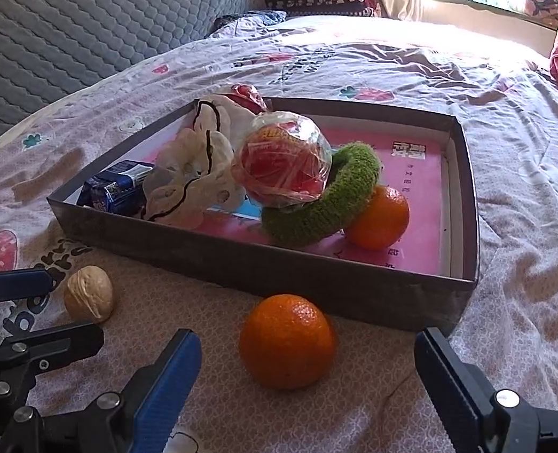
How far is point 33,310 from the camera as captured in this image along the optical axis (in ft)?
0.566

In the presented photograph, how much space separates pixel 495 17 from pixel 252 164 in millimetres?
2925

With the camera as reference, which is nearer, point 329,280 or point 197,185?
point 329,280

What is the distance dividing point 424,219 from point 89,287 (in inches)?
8.03

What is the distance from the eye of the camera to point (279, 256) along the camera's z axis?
14.6 cm

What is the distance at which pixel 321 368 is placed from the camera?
0.119 m

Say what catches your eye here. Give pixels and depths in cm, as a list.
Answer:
- tangerine [288,341]: 11.3 cm

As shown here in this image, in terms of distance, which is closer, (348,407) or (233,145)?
(348,407)

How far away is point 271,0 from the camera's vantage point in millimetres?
1598

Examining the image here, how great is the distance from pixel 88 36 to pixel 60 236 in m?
0.798

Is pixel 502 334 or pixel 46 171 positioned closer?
pixel 502 334

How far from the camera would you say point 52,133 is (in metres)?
0.444

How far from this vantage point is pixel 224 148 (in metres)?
0.200

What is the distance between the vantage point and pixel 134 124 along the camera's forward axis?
0.387 metres

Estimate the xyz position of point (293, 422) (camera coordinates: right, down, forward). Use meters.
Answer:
(0.004, 0.079, 0.116)

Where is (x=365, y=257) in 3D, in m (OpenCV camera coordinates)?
(0.047, 0.017, 0.174)

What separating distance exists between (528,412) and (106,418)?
0.104m

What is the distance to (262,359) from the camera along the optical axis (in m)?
0.115
